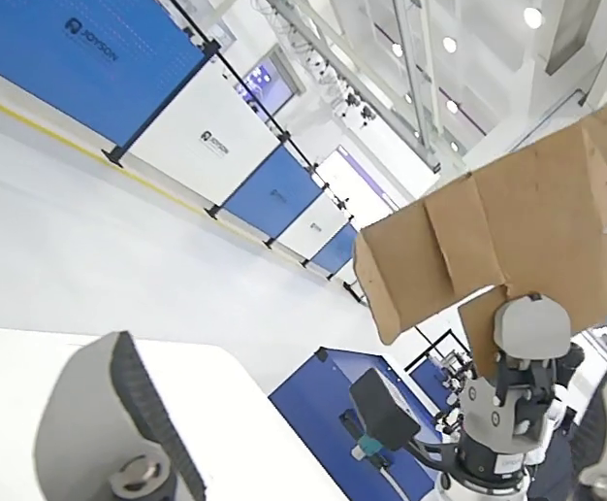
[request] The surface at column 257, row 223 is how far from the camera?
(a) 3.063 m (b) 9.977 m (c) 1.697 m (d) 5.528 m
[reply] (d) 5.528 m
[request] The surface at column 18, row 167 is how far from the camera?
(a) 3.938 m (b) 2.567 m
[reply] (b) 2.567 m
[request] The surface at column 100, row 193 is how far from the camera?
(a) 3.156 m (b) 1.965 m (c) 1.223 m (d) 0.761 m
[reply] (a) 3.156 m
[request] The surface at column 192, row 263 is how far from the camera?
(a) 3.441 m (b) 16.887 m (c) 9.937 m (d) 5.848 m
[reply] (a) 3.441 m
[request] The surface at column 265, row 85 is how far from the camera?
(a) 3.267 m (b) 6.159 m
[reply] (b) 6.159 m
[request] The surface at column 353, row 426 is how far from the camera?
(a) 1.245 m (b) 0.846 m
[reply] (b) 0.846 m
